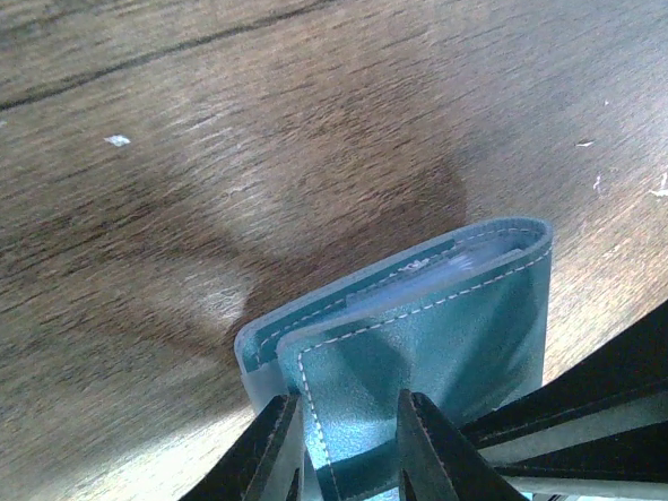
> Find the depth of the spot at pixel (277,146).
~3.2in
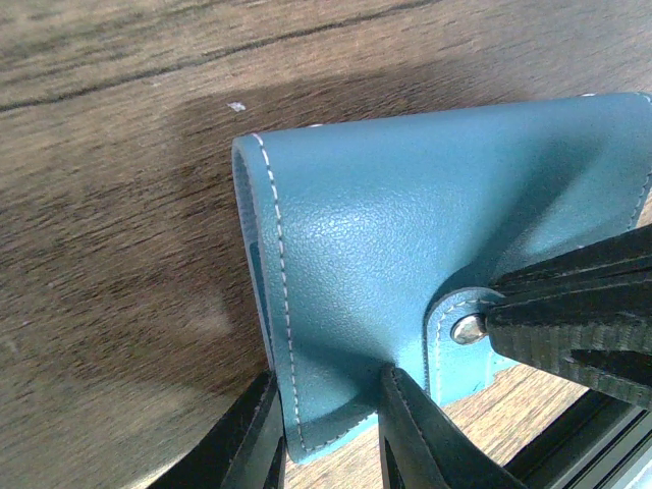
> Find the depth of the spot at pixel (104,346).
~3.0in
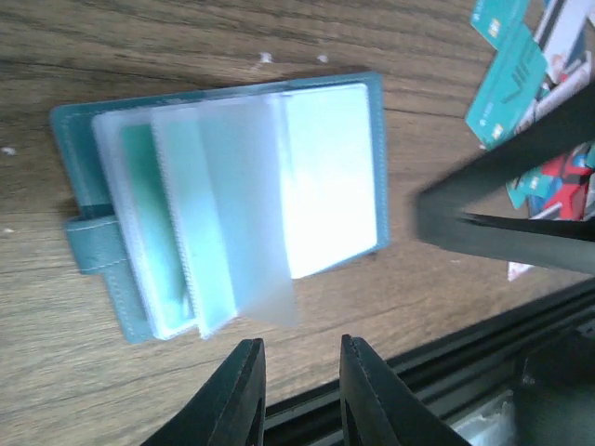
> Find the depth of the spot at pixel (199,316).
~5.9in
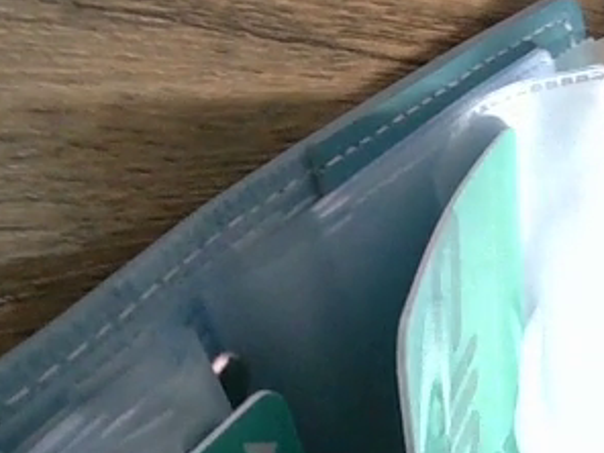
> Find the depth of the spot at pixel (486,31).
~4.5in
